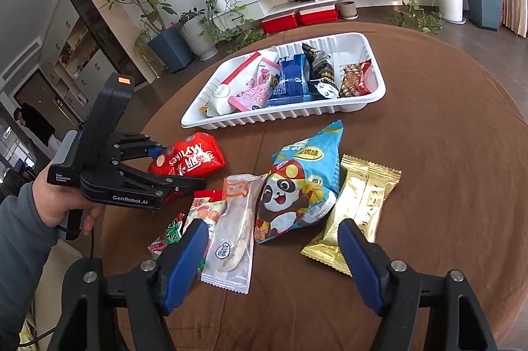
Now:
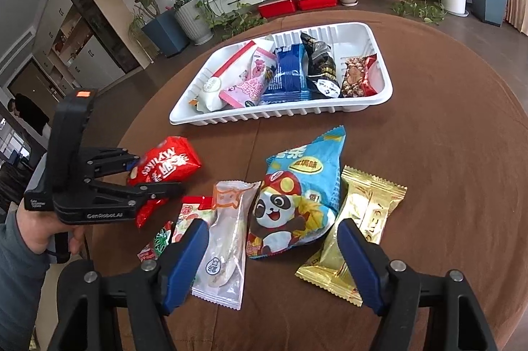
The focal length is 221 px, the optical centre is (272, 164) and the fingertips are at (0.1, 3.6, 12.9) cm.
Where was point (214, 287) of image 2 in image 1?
[223, 271]
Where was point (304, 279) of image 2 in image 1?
[309, 257]
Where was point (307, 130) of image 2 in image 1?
[309, 128]
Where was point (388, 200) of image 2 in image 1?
[385, 182]
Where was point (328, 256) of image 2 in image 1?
[331, 233]
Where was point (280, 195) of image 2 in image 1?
[286, 180]
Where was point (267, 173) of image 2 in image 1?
[273, 164]
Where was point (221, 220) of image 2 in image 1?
[231, 209]
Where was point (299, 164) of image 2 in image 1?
[302, 153]
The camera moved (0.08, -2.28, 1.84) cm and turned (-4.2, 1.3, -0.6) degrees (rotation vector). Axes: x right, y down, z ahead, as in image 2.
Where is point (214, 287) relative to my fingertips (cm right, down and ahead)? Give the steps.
Same point in image 1: (223, 271)
Lens distortion: too large to triangulate
Depth by eye ≈ 15.9 cm
Right of the camera ≈ -4.8 cm
Down from the camera ≈ 10.3 cm
Offset = (right, down, depth) − fingertips = (-4.8, 10.3, 15.9) − (0.1, 3.6, 12.9) = (-4.9, 6.7, 3.0) cm
Between the fingers? no
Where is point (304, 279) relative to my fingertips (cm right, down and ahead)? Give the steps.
Same point in image 1: (309, 257)
Lens distortion: too large to triangulate
Depth by eye ≈ 13.5 cm
Right of the camera ≈ 2.2 cm
Down from the camera ≈ 7.9 cm
Offset = (right, down, depth) − fingertips = (2.2, 7.9, 13.5) − (0.1, 3.6, 12.9) = (2.1, 4.3, 0.6) cm
Between the fingers? no
